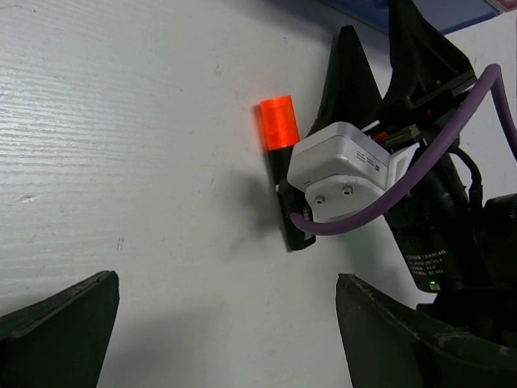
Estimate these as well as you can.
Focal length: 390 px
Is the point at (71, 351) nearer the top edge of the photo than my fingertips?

No.

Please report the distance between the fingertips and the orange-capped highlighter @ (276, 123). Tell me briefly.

145 mm away.

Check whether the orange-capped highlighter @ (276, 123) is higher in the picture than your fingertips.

Yes.

